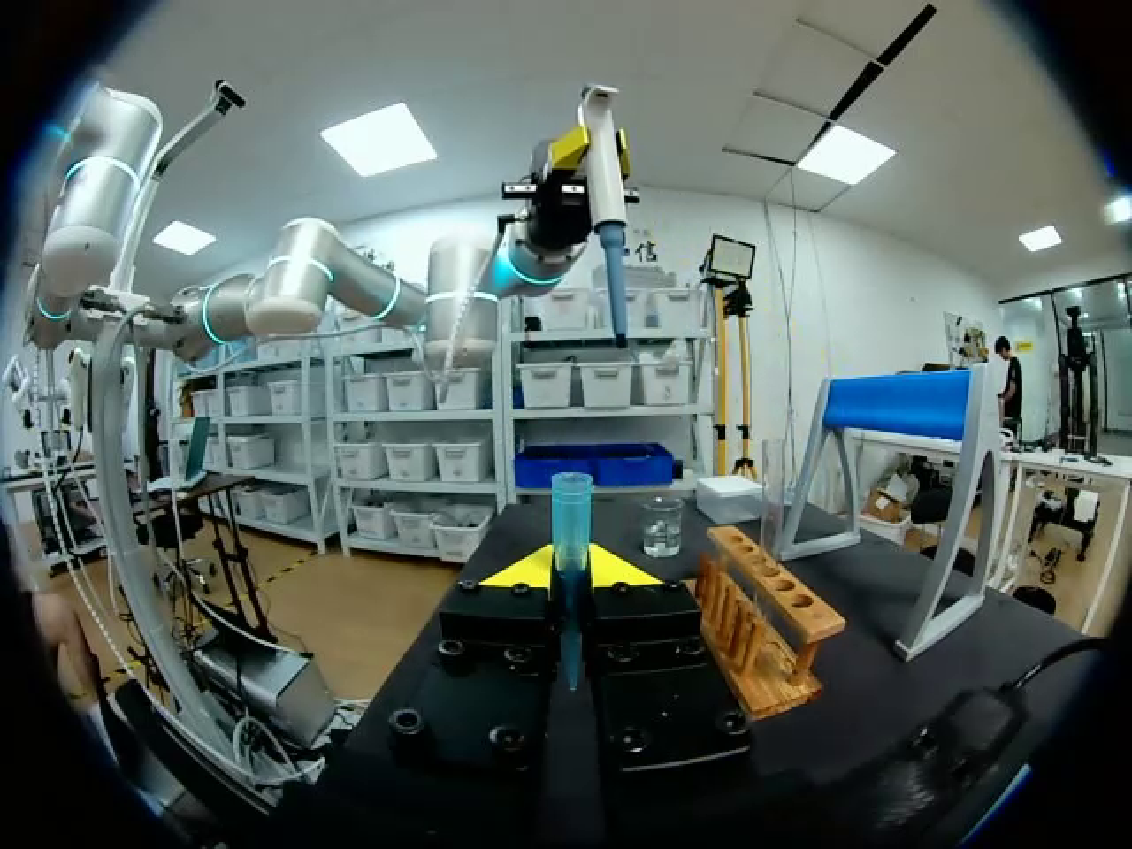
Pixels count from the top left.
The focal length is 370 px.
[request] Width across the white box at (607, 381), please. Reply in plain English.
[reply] 246 mm
